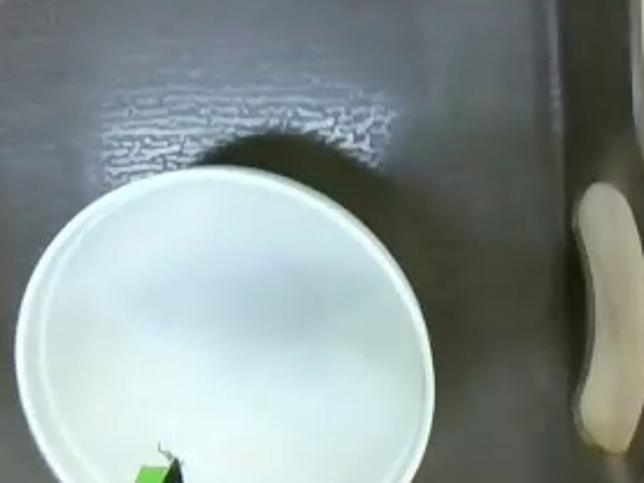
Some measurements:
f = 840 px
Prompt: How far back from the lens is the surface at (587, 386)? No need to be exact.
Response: 10in

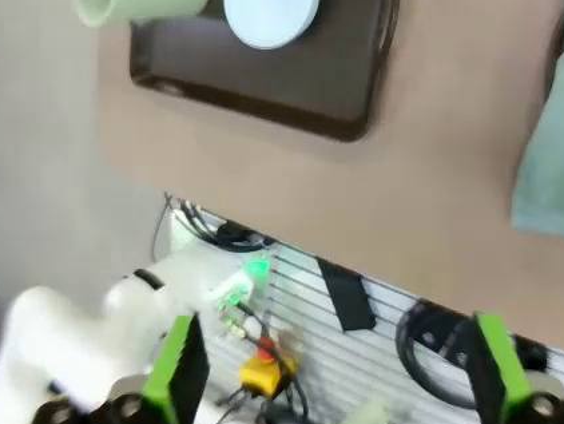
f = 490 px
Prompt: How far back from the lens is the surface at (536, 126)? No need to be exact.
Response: 15in

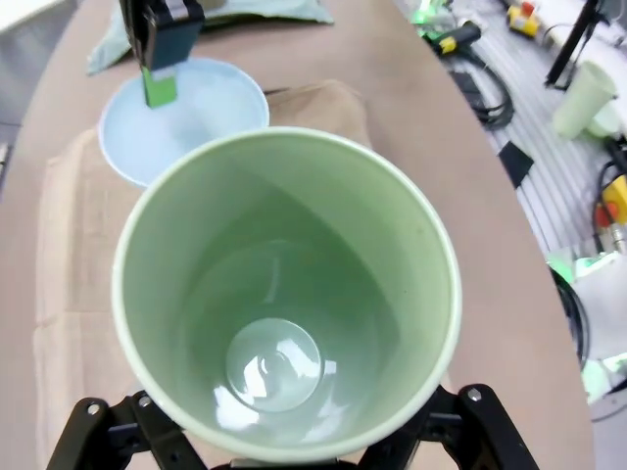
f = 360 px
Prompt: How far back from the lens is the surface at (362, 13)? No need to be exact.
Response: 18in

